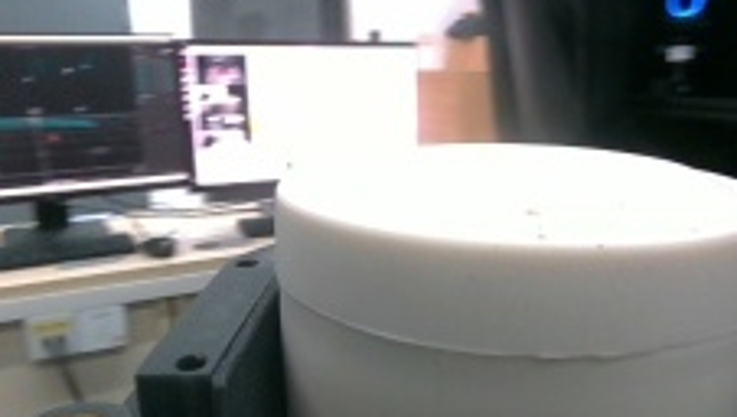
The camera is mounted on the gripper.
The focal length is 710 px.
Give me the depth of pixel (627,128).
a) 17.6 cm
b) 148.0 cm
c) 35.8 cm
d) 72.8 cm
b)
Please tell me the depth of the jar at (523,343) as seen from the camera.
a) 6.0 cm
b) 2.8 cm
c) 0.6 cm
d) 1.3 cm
a)
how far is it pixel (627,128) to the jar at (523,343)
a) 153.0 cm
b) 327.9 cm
a)
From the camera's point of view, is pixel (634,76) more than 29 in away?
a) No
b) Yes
b)
